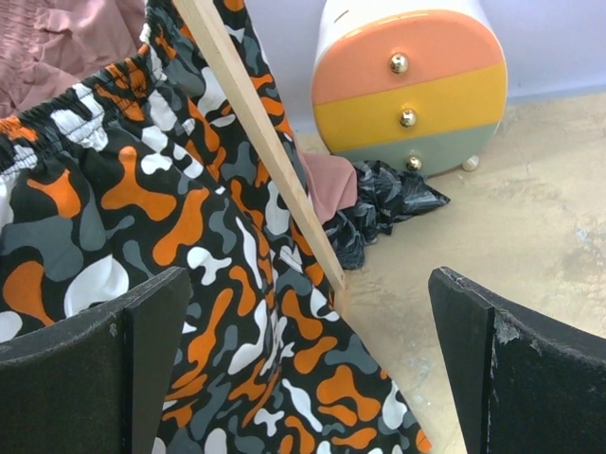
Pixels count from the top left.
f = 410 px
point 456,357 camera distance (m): 0.122
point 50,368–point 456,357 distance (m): 0.105
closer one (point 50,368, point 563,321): point 50,368
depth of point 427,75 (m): 0.456
